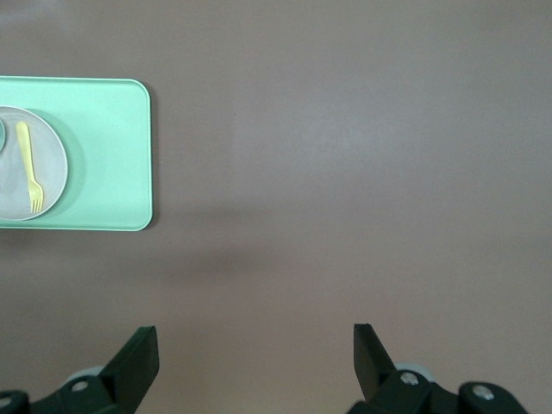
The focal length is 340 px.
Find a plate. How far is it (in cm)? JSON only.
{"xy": [47, 147], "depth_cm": 58.5}
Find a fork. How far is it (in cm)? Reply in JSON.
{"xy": [21, 128], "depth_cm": 57.5}
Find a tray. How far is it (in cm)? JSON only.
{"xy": [100, 120], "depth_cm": 58.3}
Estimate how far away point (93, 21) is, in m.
0.566
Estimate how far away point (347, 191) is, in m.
0.600
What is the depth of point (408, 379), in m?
0.103
